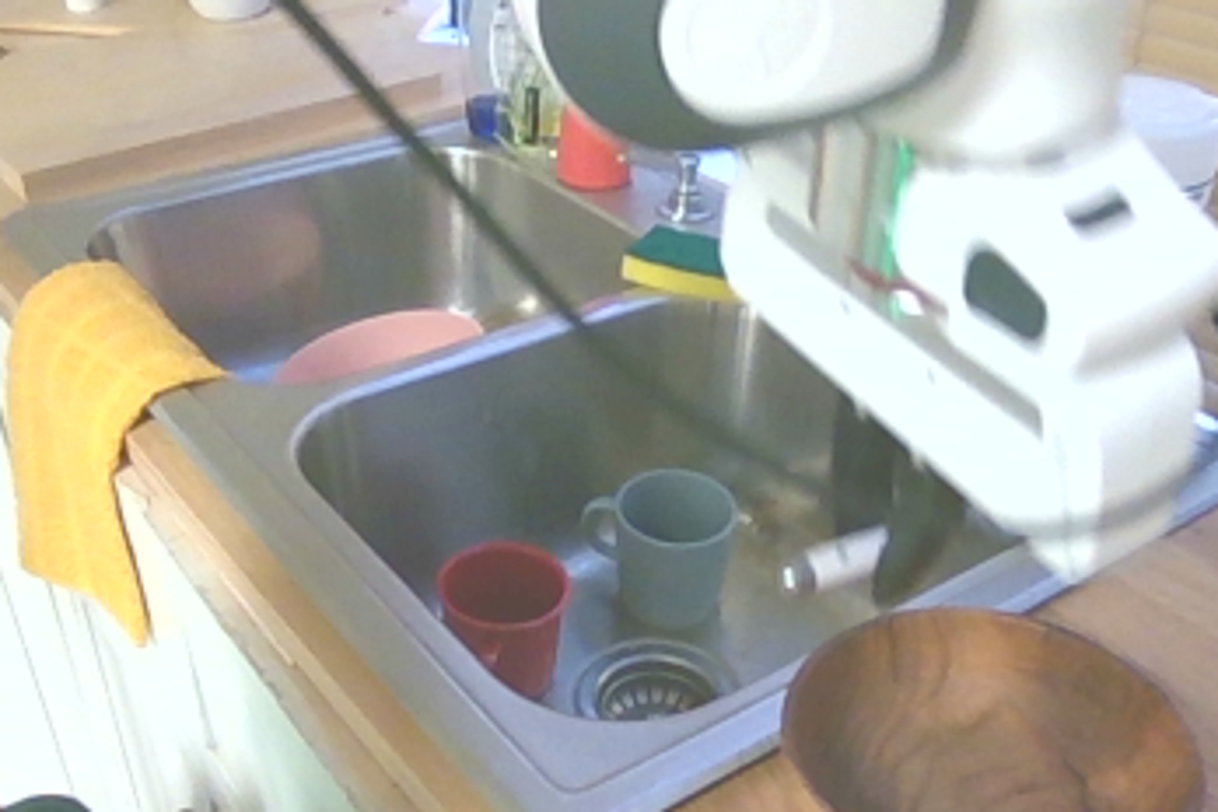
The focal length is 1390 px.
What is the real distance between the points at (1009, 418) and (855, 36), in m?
0.145
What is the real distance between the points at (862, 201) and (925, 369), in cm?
7.0
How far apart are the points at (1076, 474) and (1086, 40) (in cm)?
11.6
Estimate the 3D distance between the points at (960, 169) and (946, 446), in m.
0.103
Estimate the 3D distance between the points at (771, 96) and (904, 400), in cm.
16.0
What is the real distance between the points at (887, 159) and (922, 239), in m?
0.024
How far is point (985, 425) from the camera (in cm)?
42.9
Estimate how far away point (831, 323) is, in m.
0.487
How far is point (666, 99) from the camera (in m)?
0.325
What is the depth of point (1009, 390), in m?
0.416
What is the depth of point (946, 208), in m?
0.381
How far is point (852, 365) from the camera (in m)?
0.484
